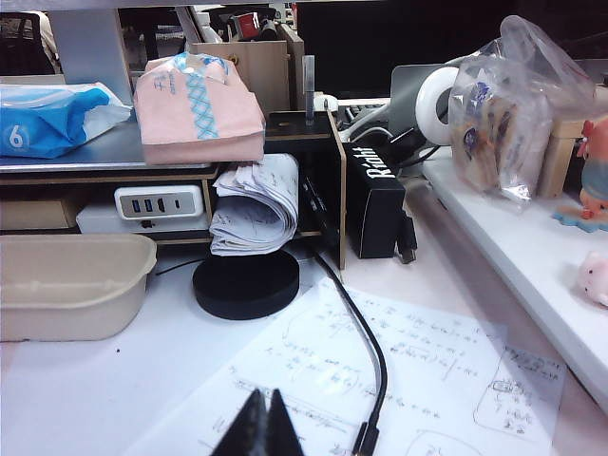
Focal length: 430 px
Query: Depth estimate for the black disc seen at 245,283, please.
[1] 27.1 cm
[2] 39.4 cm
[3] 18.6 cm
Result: 2
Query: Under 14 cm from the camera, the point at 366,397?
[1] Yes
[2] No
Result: 2
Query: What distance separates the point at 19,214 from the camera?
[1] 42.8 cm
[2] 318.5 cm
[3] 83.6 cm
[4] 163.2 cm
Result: 1
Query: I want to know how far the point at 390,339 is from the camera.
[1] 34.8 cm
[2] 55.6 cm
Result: 1
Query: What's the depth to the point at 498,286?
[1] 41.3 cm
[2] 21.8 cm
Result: 1
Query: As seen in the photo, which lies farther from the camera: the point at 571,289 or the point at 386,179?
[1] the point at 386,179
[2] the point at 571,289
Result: 1
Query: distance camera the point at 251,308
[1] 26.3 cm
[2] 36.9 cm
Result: 2
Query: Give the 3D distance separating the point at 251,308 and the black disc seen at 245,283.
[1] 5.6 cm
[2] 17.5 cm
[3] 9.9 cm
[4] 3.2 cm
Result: 4
